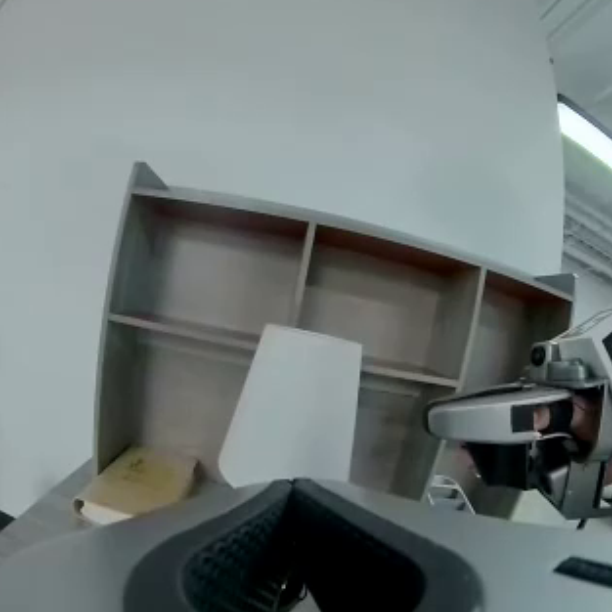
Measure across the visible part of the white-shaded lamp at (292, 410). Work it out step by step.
Real size ≈ 12.9 cm
Edge pixels: (236, 403), (354, 419)
Size in pixels = √((354 − 236)² + (419 − 403)²) = 119 px
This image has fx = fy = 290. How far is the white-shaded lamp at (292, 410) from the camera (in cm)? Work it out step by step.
Distance from the camera = focal length × real size ÷ size in pixels = 290 × 12.9 ÷ 119 = 31.4 cm
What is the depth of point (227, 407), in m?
0.616
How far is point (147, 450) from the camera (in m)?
0.608
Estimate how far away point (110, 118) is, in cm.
54.6
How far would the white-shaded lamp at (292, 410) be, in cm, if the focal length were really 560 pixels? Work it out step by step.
Distance from the camera = focal length × real size ÷ size in pixels = 560 × 12.9 ÷ 119 = 60.7 cm
